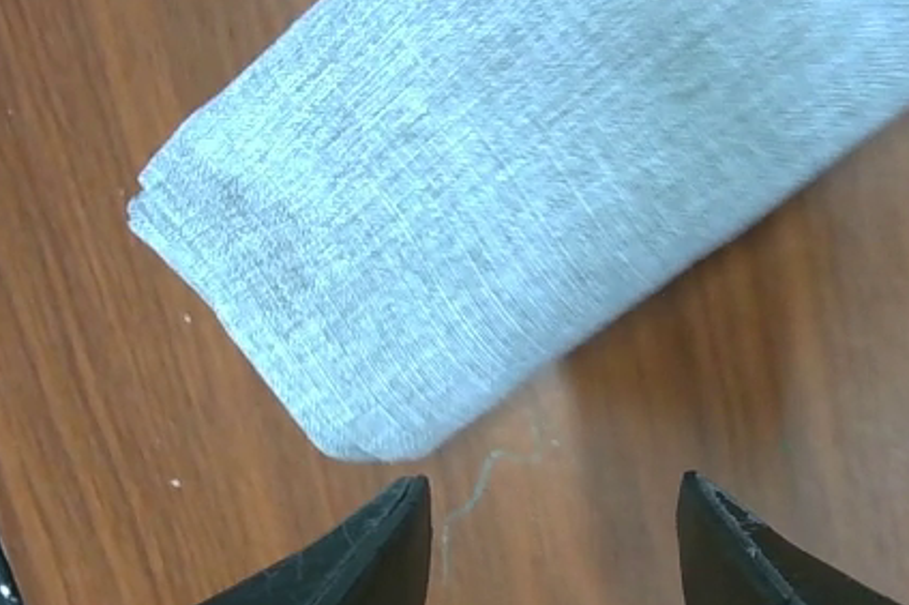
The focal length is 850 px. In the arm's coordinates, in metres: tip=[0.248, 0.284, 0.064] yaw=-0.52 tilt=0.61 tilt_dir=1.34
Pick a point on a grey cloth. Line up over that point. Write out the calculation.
Grey cloth: pixel (564, 80)
Spot straight below the gripper: (600, 403)
Error right in the image ~ -0.004 m
Error up in the image ~ 0.071 m
Image right, in the arm's axes = (cos(yaw), sin(yaw)) = (cos(-0.52), sin(-0.52)) = (0.868, -0.497)
Image up, in the arm's axes = (-sin(yaw), cos(yaw)) = (0.497, 0.868)
Move = error right * image right + error up * image up = -0.004 * (0.868, -0.497) + 0.071 * (0.497, 0.868) = (0.032, 0.064) m
Target = tip + move = (0.248, 0.284) + (0.032, 0.064) = (0.280, 0.348) m
Length of the move = sqrt(0.032**2 + 0.064**2) = 0.072 m
Lined up already (within 0.02 m)? 0.072 >= 0.02, so no
